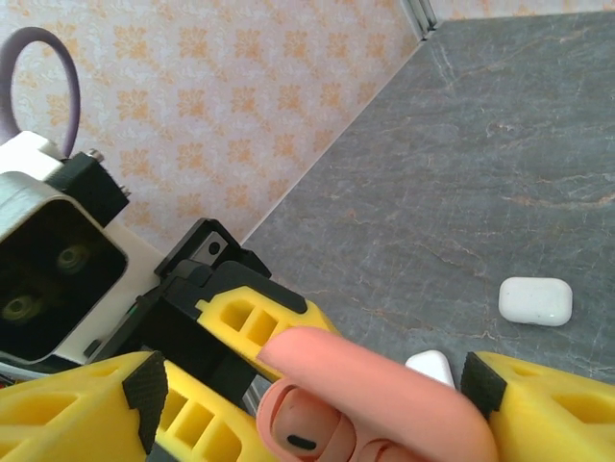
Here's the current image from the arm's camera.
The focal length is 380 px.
Relative to the camera, is the point at <448, 259> farther off than the point at <11, 265>?
[A] No
[B] Yes
Answer: B
Which of the point at <110, 35> or the point at <39, 287> is the shorter distance from the camera?
[A] the point at <110, 35>
[B] the point at <39, 287>
Answer: B
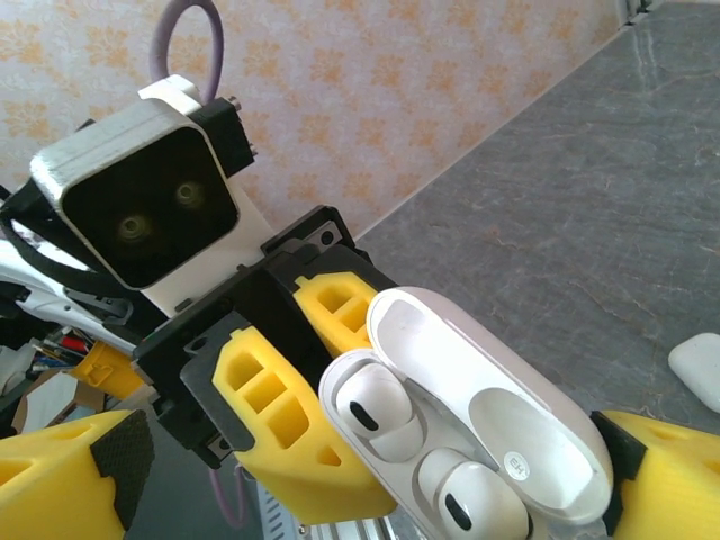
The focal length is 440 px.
Relative to the camera, is the point at <140, 228> farther off than the point at <429, 101>?
[A] Yes
[B] No
Answer: B
Which of the point at <458, 203> or the point at <374, 466> is the shorter distance from the camera?
[A] the point at <374, 466>
[B] the point at <458, 203>
Answer: A
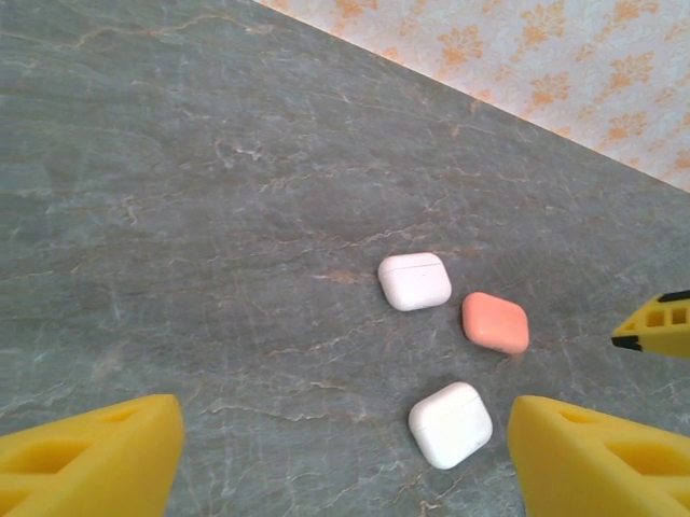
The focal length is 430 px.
Relative to the camera, is the point at <439, 61> farther off than the point at <246, 261>?
[A] Yes
[B] No
Answer: A
Which of the point at <611, 180> or the point at <108, 268> is the shorter distance from the camera?
[A] the point at <108, 268>
[B] the point at <611, 180>
Answer: A
